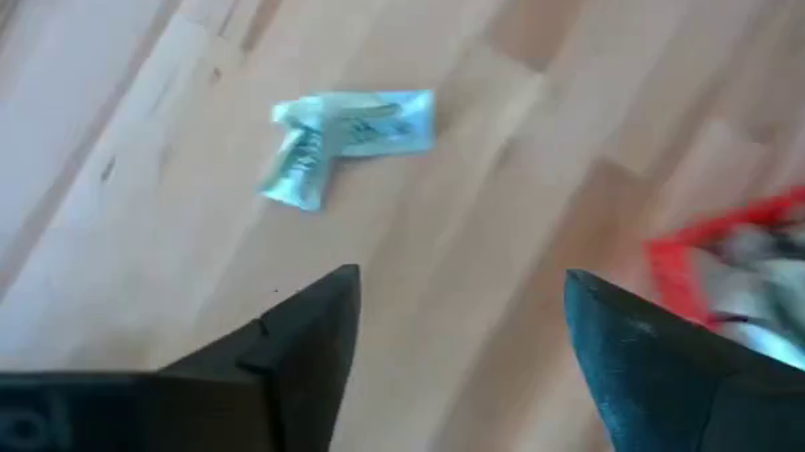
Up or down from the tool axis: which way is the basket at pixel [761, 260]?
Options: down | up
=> down
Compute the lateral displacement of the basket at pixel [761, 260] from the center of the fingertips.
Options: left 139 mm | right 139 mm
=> right 139 mm
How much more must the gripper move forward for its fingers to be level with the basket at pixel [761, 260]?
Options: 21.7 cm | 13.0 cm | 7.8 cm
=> 7.8 cm
